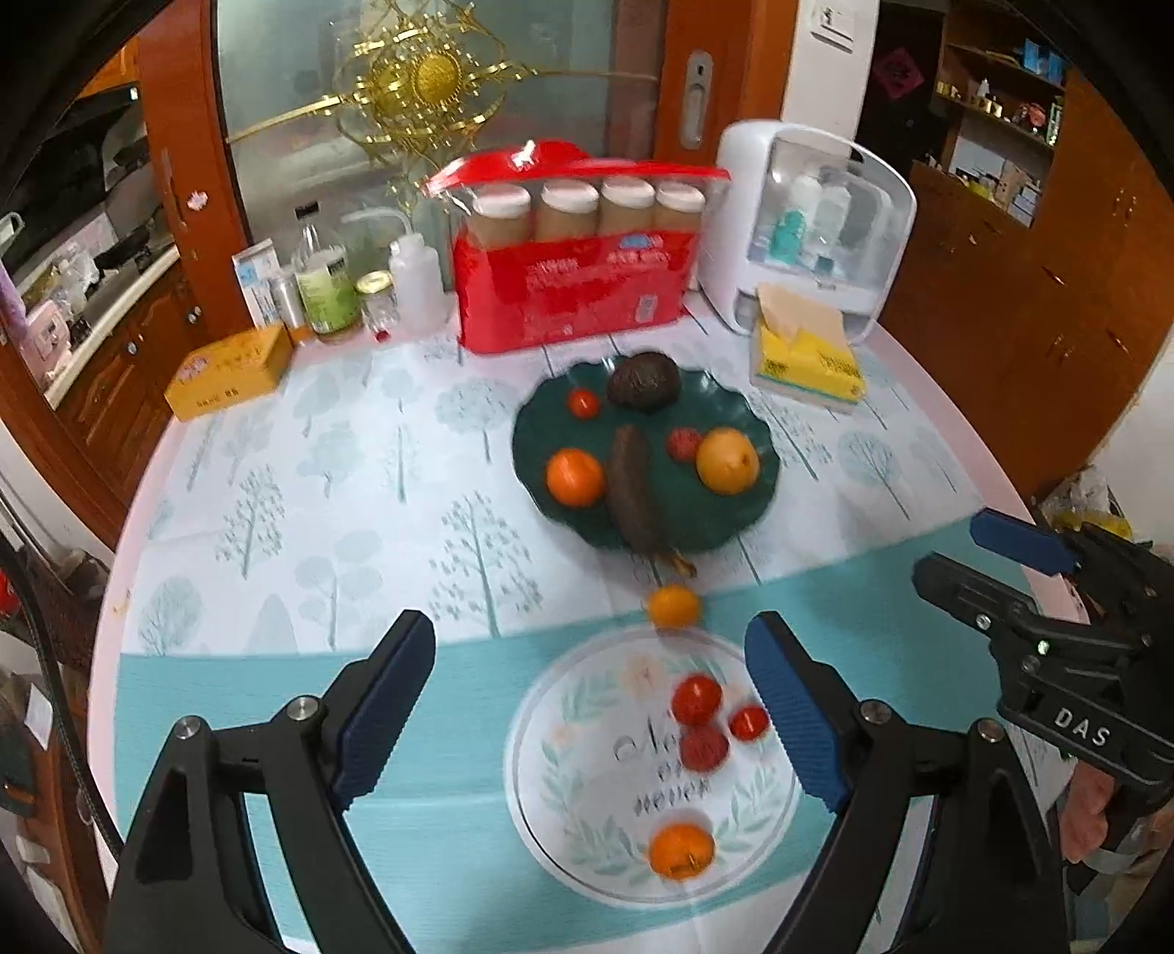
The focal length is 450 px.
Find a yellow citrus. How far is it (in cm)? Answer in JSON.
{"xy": [727, 459], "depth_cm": 35.4}
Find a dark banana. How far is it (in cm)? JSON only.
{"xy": [639, 492], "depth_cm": 32.8}
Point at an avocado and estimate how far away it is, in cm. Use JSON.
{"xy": [644, 380], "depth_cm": 40.8}
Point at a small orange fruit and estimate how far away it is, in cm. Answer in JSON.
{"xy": [673, 606], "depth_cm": 29.8}
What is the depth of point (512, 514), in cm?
36.8
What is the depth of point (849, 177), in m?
0.430
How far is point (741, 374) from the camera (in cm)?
49.9
